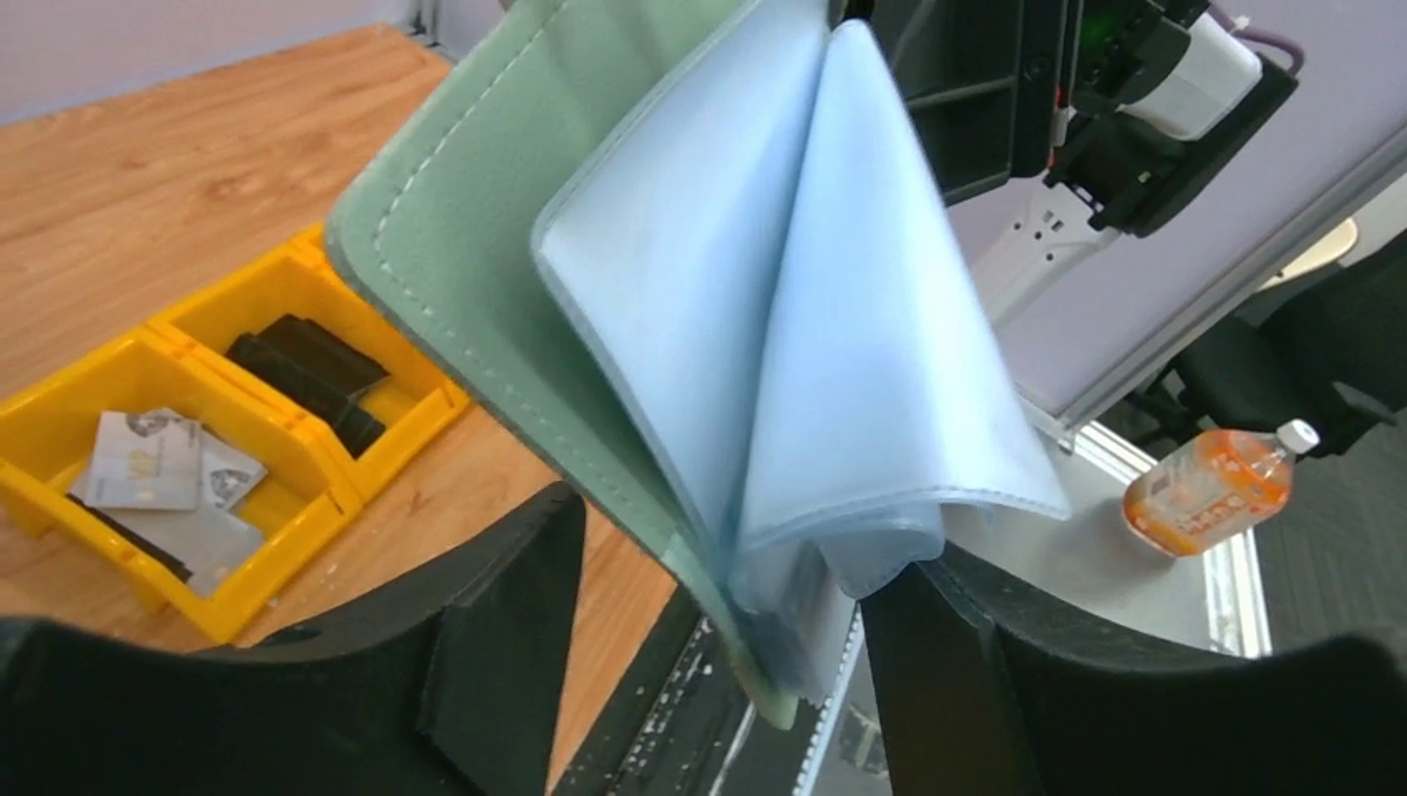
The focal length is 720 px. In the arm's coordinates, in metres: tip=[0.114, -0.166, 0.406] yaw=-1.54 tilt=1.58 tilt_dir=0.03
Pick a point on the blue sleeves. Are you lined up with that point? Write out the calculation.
Blue sleeves: pixel (778, 317)
Where the gripper would land, going straight down: (712, 494)
Offset right in the image ≈ -0.008 m (measured in the arm's xy plane; from this camera angle, the point appears right of the landing spot)
Offset up in the image ≈ -0.003 m
Image right, in the arm's axes = (cos(yaw), sin(yaw)) = (cos(-1.54), sin(-1.54)) = (0.031, -1.000)
Image up, in the arm's axes = (-sin(yaw), cos(yaw)) = (1.000, 0.031)
Move = offset right × image right + offset up × image up = -0.008 × (0.031, -1.000) + (-0.003) × (1.000, 0.031) = (-0.003, 0.008) m
Target = tip + move = (0.114, -0.166) + (-0.003, 0.008) = (0.111, -0.158) m
Length of the move = √((-0.003)² + 0.008²) = 0.009 m
Lined up (within 0.02 m)? 0.009 < 0.02, so yes
